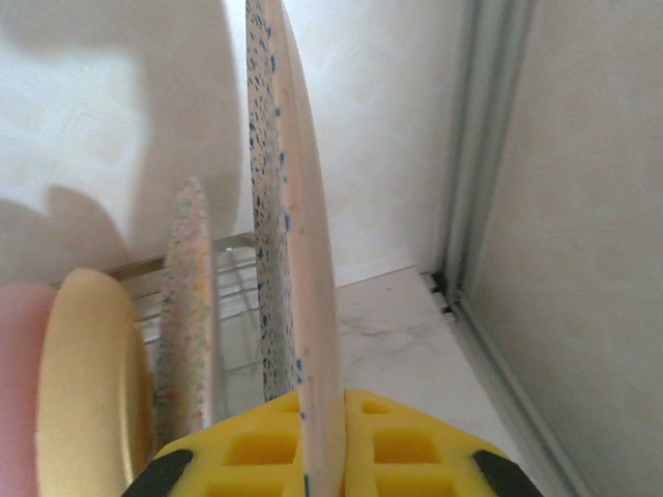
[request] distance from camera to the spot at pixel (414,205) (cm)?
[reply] 40.9
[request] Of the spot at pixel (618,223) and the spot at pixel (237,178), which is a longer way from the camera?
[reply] spot at pixel (237,178)
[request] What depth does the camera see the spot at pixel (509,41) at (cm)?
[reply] 27.9
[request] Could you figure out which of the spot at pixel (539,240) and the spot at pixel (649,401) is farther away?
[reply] spot at pixel (539,240)
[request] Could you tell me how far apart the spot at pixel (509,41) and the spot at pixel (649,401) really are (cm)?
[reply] 25.5
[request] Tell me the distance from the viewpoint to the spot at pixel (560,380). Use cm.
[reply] 35.0
